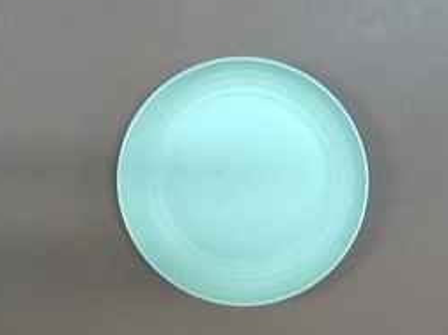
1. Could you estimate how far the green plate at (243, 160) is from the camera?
625 mm
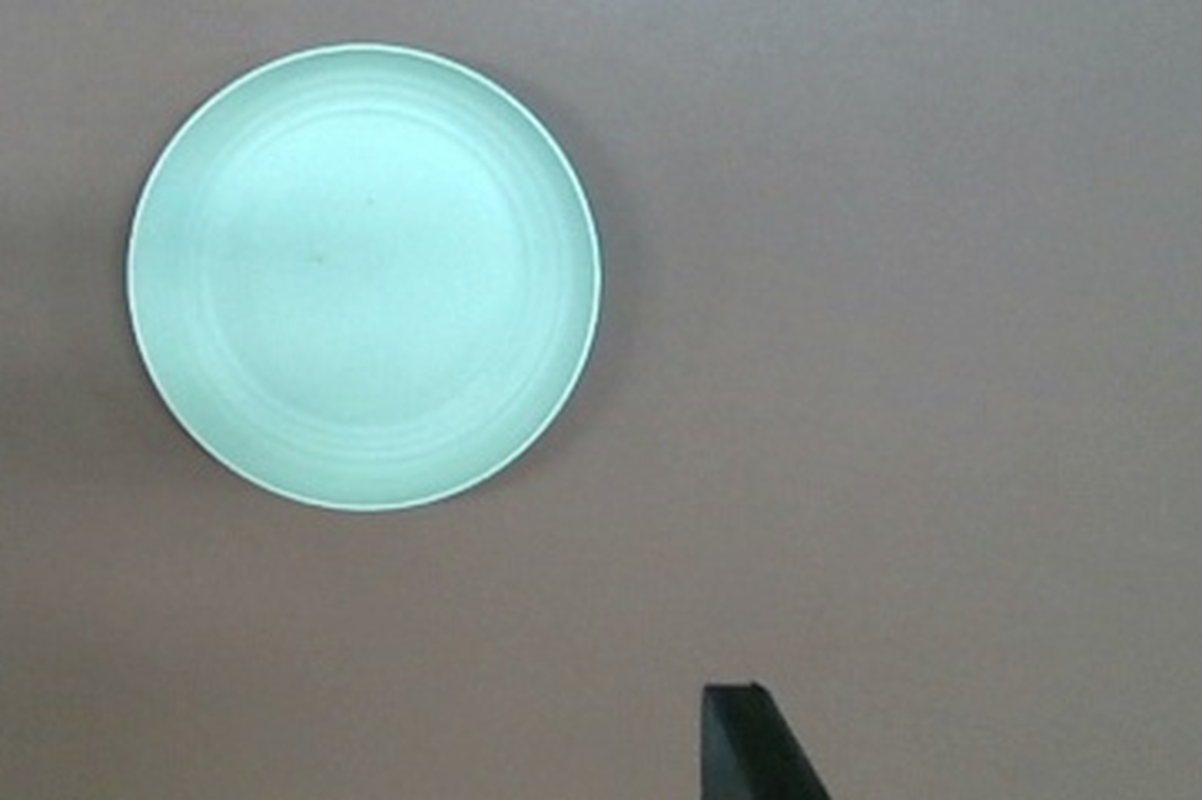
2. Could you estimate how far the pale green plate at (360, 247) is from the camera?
625 mm
